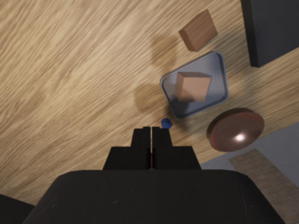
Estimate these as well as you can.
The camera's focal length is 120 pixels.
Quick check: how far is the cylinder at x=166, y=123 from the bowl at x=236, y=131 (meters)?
0.22

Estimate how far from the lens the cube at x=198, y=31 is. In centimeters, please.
18

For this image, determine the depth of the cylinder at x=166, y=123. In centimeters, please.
29

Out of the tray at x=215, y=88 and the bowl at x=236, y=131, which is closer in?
tray

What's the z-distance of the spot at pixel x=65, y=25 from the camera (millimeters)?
204

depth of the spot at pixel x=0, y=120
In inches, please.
12

